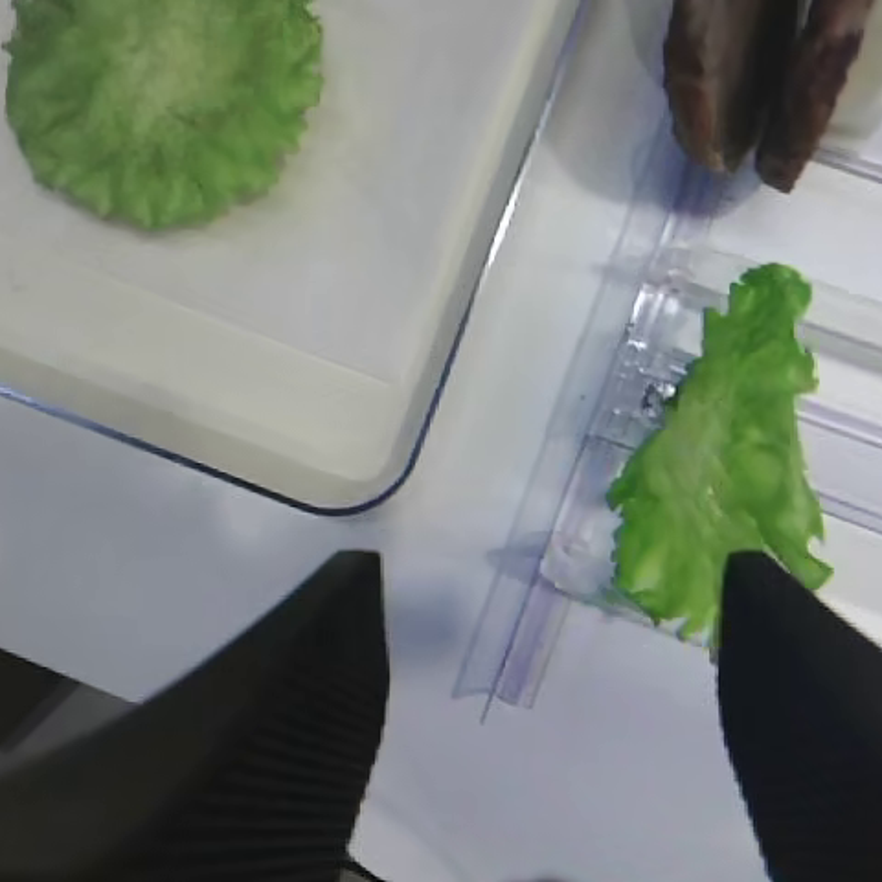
- Tell me the gap between the fingertips and the lettuce located at (157, 111). (Unit: inches)
- 11 inches.
